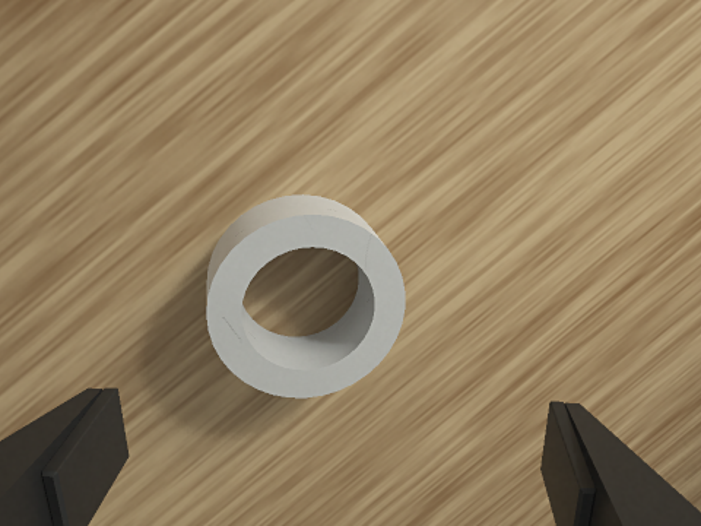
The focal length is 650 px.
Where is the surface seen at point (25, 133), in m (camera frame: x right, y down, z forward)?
(-0.072, -0.029, 0.151)

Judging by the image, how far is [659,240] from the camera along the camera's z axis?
19.4 centimetres

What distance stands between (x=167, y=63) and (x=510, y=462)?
0.513ft

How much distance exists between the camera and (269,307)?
6.94 inches

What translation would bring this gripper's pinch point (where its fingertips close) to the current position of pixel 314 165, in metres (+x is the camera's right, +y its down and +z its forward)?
(-0.006, -0.052, 0.056)

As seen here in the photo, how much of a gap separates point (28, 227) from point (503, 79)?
0.398ft

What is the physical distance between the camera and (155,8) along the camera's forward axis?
0.147 m

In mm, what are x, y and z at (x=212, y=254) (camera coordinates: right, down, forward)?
(-34, -2, 167)

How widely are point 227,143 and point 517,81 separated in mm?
76

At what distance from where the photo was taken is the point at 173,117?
6.13 inches

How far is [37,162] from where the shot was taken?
15.3 centimetres

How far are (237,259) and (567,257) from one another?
9.8cm

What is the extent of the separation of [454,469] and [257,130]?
12.2cm

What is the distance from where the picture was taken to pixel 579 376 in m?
0.205

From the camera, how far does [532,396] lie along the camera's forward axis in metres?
0.204

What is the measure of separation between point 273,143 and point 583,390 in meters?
0.126

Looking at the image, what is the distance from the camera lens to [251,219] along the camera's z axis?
0.158 meters

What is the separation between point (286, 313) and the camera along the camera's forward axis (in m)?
0.178

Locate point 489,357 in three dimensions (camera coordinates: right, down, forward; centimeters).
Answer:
(4.2, 2.8, 19.6)
